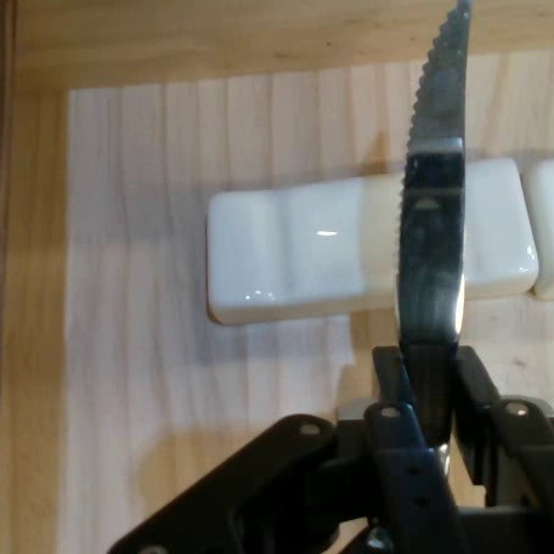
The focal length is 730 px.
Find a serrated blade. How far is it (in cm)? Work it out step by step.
Location: (434, 176)
Opposite edges: (400, 214), (464, 216)
Apparent size = √((464 − 400)² + (216 − 214)²) = 64 px
True size ≈ 1.4 cm
Distance = focal length × true size ÷ apparent size = 730 × 1.4 ÷ 64 = 16.0 cm
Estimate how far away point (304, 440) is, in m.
0.13
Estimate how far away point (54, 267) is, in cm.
26.6
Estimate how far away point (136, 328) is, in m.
0.26
